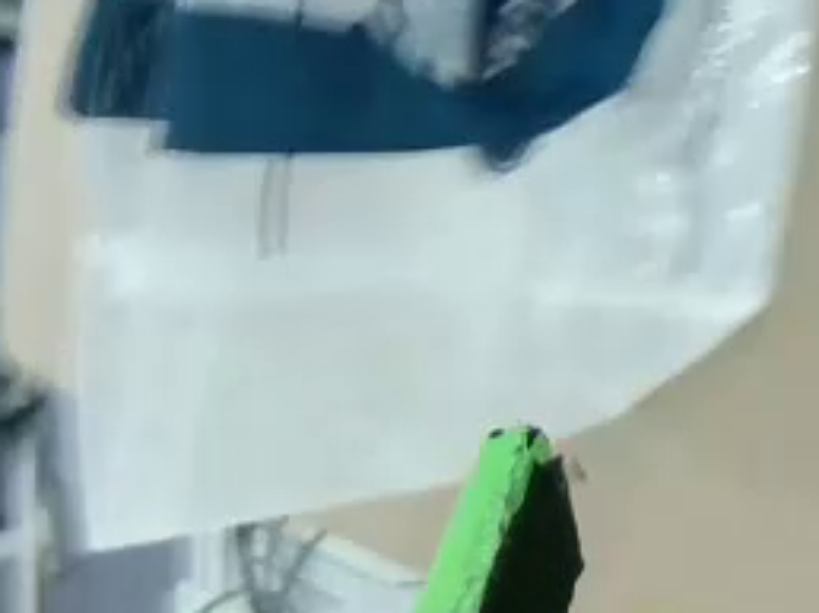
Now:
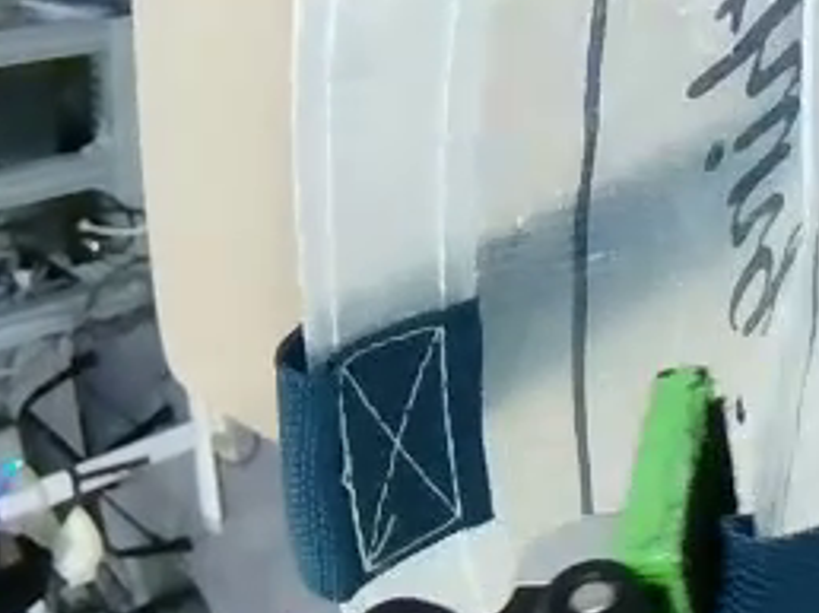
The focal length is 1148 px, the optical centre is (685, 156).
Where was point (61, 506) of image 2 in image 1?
out of view
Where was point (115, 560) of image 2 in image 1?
out of view
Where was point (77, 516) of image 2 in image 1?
out of view
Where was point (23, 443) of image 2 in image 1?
out of view
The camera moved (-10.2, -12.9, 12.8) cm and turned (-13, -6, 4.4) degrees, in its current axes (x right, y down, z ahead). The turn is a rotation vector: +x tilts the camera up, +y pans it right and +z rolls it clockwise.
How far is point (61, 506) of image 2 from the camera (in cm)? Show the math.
Match in image 1: out of view, so can't triangulate
Depth ≈ 163.9 cm
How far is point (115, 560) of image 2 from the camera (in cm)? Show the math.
Match in image 1: out of view, so can't triangulate
Depth ≈ 193.7 cm
